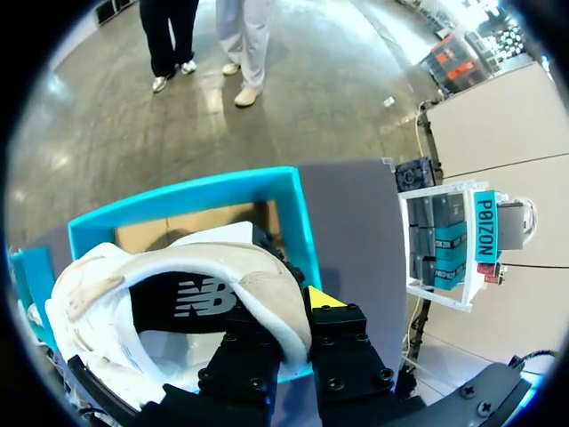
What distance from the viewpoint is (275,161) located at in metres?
1.149

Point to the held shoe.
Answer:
(178, 284)

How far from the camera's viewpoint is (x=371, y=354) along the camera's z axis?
58 millimetres

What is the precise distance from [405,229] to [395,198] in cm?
105.1

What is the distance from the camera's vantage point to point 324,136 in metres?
1.259

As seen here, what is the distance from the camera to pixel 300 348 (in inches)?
2.74

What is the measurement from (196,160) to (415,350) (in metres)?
2.789

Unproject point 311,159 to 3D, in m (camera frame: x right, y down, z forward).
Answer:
(0.098, -0.399, 1.219)

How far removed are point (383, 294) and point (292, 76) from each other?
1.603 metres

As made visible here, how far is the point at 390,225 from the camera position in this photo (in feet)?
1.414

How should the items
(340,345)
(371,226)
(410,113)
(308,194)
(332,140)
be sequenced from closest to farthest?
1. (340,345)
2. (308,194)
3. (371,226)
4. (332,140)
5. (410,113)

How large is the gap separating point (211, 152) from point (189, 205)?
3.138 feet

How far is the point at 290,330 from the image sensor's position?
0.227 ft

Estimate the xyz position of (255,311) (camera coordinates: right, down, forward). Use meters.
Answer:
(-0.017, 0.039, 0.071)

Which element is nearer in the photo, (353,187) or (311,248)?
(311,248)

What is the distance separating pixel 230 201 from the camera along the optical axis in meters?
0.291

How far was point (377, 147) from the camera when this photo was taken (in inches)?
55.17

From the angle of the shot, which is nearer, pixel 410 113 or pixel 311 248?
pixel 311 248
